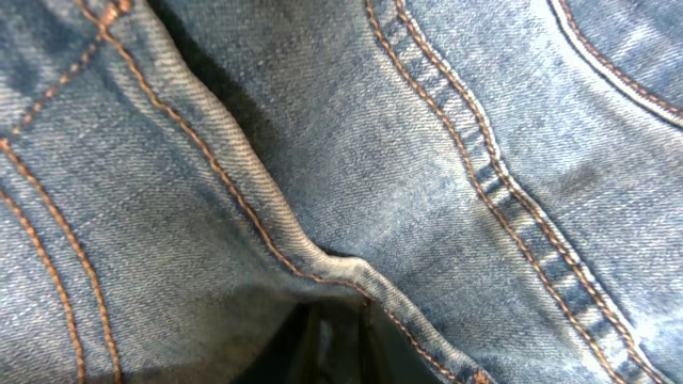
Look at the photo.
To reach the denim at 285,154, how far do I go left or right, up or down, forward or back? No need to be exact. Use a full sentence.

Seen from the gripper's frame, the fingertips reach the denim at 285,154 by moving 13 mm to the left, 43 mm up and 12 mm forward.

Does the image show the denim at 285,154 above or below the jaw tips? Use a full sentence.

In the image, the denim at 285,154 is above the jaw tips.

